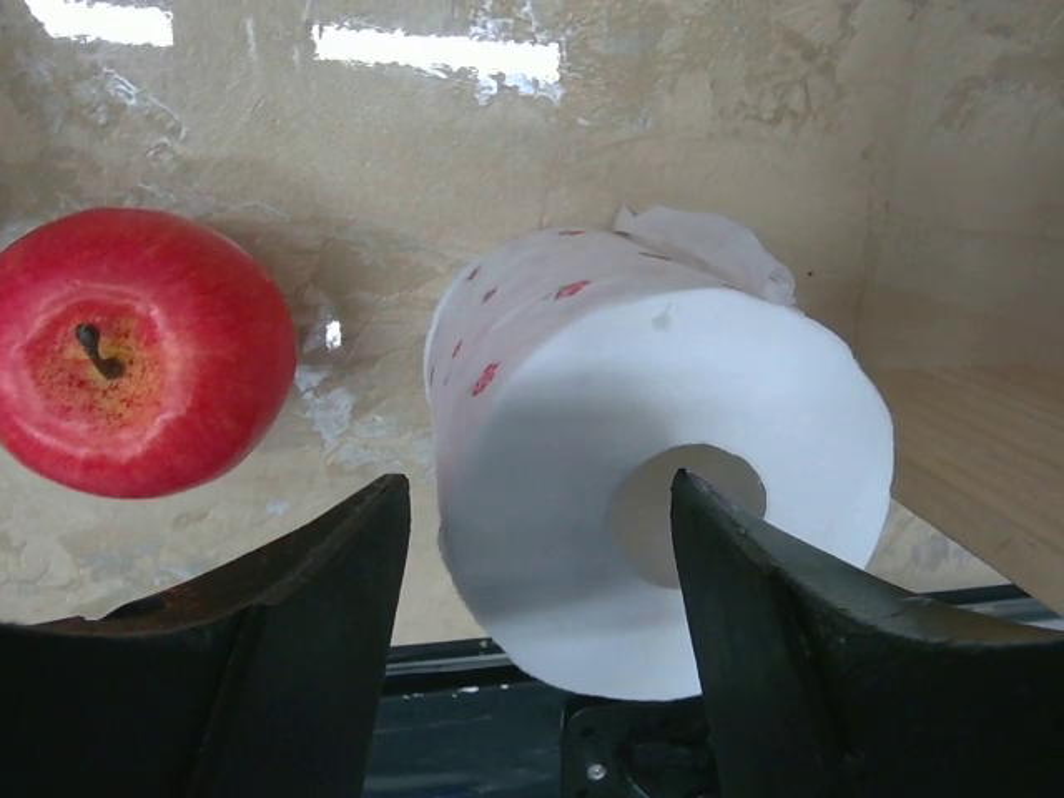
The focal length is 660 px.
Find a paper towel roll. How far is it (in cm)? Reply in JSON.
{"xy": [600, 364], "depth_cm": 13.1}
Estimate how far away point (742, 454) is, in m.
0.145
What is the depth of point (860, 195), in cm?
25.1
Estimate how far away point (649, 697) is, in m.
0.166
